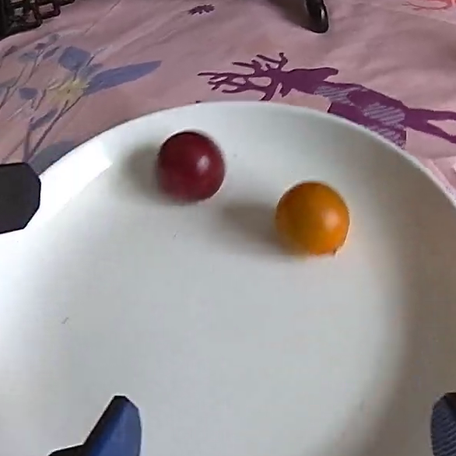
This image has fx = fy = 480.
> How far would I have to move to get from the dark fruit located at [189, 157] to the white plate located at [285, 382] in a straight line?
about 12.6 cm
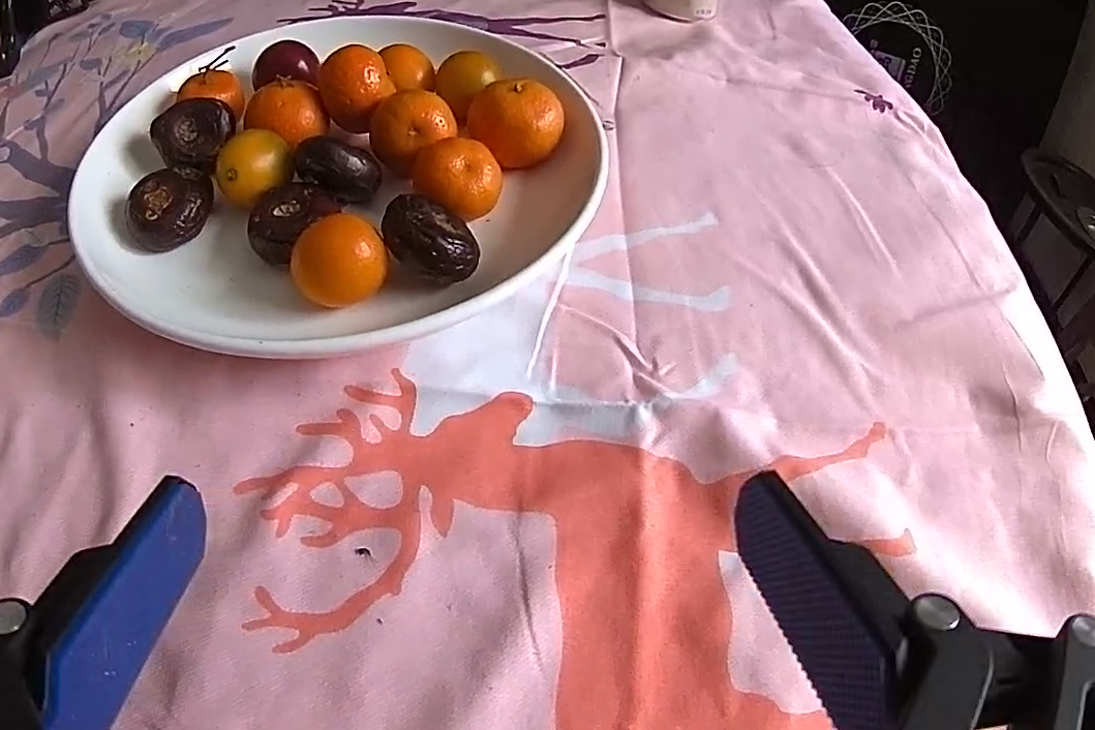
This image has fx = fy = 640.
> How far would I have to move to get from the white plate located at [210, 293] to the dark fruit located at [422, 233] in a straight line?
about 9.5 cm
